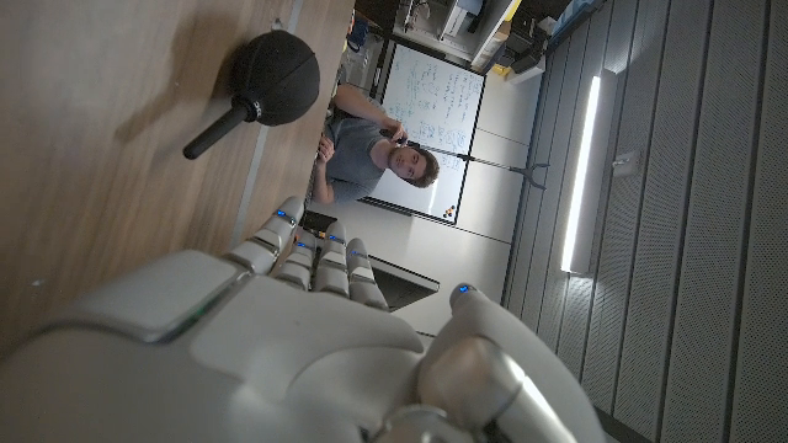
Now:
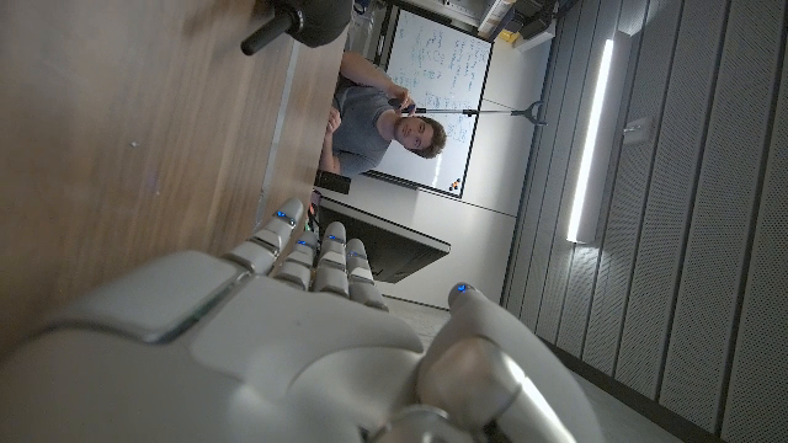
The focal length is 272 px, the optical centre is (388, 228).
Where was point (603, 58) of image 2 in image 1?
[591, 94]
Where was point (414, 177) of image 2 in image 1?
[408, 204]
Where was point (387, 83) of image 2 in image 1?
[380, 116]
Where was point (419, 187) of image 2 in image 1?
[414, 214]
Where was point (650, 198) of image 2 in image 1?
[642, 231]
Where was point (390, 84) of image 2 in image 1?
[383, 117]
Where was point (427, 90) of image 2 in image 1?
[422, 119]
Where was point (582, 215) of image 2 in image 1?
[576, 246]
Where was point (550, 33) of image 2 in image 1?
[541, 69]
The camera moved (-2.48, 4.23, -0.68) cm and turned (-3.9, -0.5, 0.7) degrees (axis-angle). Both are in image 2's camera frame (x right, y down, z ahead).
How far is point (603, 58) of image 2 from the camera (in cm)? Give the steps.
Match in image 1: (591, 94)
Lens distortion: small, but non-square pixels can throw off triangulation
Depth by eye ≈ 170.0 cm
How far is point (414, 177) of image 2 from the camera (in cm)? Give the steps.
Match in image 1: (408, 204)
Lens distortion: small
With the camera's turn undone = (408, 204) rotated by (3.9, 0.5, -0.7) degrees = (410, 185)
Disparity in y = 185 - 177 = 8 px, too small to triangulate
Depth by eye ≈ 206.4 cm
